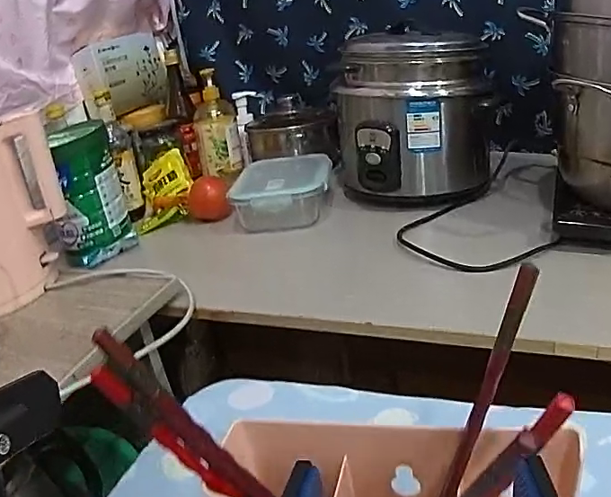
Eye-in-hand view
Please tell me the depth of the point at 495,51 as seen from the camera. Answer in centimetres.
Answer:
Approx. 96.1 centimetres.
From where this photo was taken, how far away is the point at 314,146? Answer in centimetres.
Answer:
Approx. 104.6 centimetres.
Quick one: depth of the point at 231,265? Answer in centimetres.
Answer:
Approx. 75.9 centimetres.
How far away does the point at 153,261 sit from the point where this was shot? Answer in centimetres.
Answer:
Approx. 82.1 centimetres.
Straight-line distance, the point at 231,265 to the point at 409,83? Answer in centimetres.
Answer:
Approx. 35.6 centimetres.
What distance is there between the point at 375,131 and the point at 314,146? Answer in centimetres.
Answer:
Approx. 25.8 centimetres.
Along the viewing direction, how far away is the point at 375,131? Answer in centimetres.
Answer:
Approx. 80.3 centimetres.
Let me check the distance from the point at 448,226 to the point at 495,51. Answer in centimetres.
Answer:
Approx. 42.1 centimetres.
